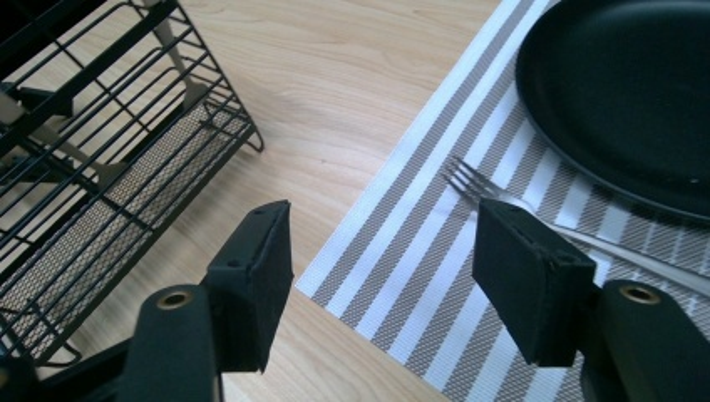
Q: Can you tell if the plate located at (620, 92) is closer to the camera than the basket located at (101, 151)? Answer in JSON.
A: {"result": false}
